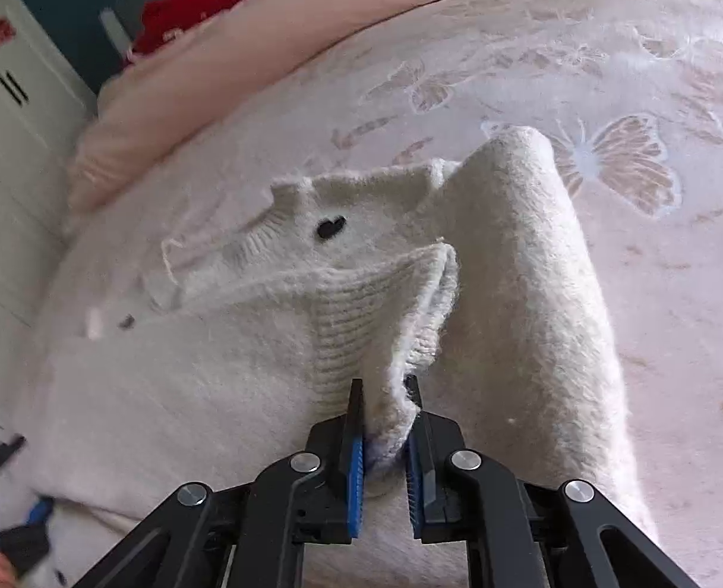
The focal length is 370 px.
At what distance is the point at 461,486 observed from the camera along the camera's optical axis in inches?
2.77

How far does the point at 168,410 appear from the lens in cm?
19.5

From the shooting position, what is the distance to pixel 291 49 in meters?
0.515

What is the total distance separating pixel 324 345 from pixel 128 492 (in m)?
0.170

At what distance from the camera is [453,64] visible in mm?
294

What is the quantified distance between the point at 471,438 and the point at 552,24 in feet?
1.394

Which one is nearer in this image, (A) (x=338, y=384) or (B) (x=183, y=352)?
(A) (x=338, y=384)

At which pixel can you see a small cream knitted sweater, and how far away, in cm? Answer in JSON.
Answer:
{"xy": [275, 353], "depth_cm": 18.1}

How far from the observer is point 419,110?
0.861ft

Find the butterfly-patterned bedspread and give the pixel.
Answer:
(709, 97)

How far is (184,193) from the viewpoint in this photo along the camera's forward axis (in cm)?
40.0

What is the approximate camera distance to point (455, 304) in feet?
0.498

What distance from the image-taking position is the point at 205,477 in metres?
0.156

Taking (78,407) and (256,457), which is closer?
(256,457)

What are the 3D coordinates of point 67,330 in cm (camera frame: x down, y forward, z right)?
(4.8, 38.5, -40.8)

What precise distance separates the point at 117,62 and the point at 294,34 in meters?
1.429

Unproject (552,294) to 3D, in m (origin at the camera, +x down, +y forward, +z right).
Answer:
(0.000, 0.123, 0.071)

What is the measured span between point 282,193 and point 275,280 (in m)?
0.082
